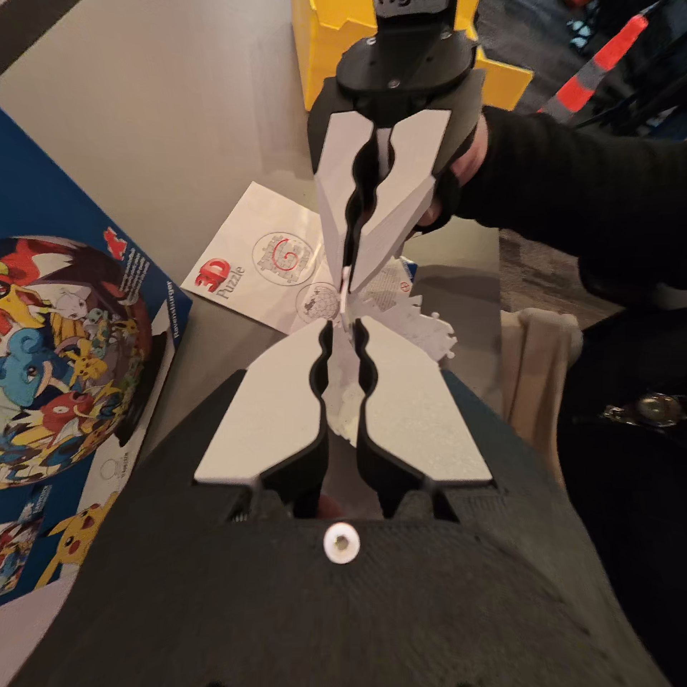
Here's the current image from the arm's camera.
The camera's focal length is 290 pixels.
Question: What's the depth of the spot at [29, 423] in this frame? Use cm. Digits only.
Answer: 13.3

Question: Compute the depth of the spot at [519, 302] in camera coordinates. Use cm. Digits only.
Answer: 139.4

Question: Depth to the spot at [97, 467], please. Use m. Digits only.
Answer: 0.173

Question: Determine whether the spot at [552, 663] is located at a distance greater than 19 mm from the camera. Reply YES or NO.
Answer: YES

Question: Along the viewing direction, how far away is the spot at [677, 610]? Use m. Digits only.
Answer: 0.210

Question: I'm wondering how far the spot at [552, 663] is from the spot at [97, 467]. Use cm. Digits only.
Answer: 22.4

